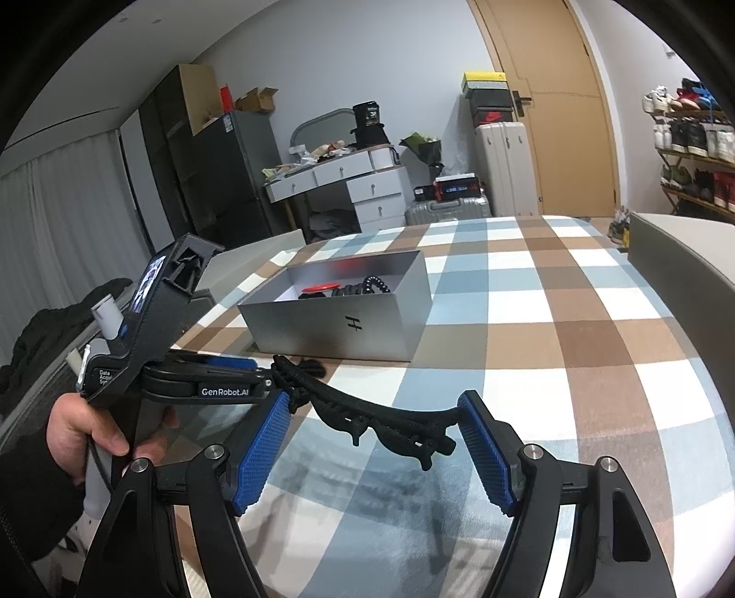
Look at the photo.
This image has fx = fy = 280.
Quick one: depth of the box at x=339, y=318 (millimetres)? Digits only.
235
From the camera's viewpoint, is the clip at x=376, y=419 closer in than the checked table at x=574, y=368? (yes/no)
yes
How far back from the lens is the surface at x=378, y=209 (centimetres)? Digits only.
173.6
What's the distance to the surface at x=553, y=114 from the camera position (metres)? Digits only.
1.377
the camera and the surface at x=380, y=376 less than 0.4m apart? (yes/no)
yes
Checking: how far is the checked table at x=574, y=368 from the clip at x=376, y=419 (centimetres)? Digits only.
16.1
